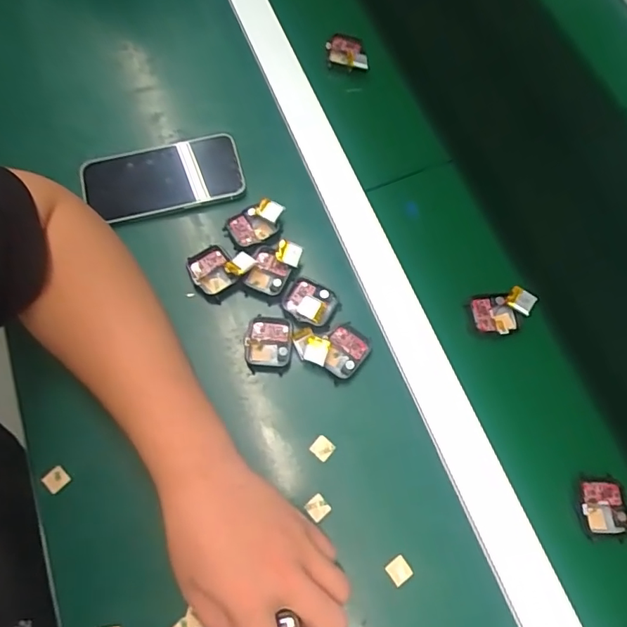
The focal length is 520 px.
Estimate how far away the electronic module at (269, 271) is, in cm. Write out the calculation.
Endpoints: (284, 239), (261, 294)
Physical size ≈ 5.1 cm
Apparent size = √((284 − 261)² + (294 − 239)²) = 60 px
Distance = focal length × physical size ÷ apparent size = 520 × 5.1 ÷ 60 = 44.2 cm
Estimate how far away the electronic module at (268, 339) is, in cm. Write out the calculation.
Endpoints: (268, 317), (268, 368)
Physical size ≈ 4.3 cm
Apparent size = 368 − 317 = 51 px
Distance = focal length × physical size ÷ apparent size = 520 × 4.3 ÷ 51 = 43.8 cm
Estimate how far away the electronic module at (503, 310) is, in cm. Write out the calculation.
Endpoints: (472, 316), (538, 299)
Physical size ≈ 5.9 cm
Apparent size = √((538 − 472)² + (316 − 299)²) = 68 px
Distance = focal length × physical size ÷ apparent size = 520 × 5.9 ÷ 68 = 45.1 cm
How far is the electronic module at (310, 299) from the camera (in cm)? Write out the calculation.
Endpoints: (288, 291), (333, 315)
Physical size ≈ 4.4 cm
Apparent size = √((333 − 288)² + (315 − 291)²) = 51 px
Distance = focal length × physical size ÷ apparent size = 520 × 4.4 ÷ 51 = 44.9 cm
